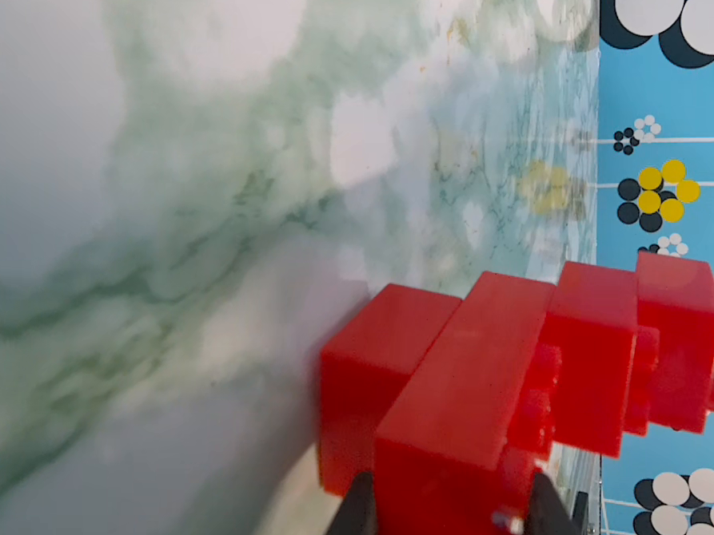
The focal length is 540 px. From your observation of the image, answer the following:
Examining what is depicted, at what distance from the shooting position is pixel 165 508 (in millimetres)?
86

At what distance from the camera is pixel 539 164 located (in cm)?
30.7

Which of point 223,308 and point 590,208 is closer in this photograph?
point 223,308

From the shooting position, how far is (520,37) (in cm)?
24.8

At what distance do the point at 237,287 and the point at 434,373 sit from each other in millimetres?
38

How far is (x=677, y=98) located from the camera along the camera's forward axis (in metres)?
0.587

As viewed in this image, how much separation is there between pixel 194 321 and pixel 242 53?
40 mm

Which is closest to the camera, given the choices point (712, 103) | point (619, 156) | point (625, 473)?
point (712, 103)

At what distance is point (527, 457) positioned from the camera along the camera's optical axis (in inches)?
3.41

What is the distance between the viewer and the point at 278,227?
101 mm

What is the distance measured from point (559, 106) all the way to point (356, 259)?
0.299 meters

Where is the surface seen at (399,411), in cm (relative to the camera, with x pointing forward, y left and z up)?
(9.3, -0.8, -2.2)

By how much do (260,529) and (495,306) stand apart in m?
0.061

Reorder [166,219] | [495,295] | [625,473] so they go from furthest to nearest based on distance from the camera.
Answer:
1. [625,473]
2. [495,295]
3. [166,219]

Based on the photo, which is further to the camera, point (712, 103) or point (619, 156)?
point (619, 156)

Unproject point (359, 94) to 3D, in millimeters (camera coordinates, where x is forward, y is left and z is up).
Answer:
(121, -1, 38)

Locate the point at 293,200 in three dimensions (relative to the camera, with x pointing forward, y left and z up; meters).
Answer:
(0.103, 0.011, 0.012)

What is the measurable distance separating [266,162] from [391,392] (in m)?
0.047

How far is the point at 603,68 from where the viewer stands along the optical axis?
617mm

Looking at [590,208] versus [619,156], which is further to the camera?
[619,156]

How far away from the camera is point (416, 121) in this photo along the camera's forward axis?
5.87 inches

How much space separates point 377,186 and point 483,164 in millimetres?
90

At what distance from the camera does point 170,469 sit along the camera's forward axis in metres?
0.086
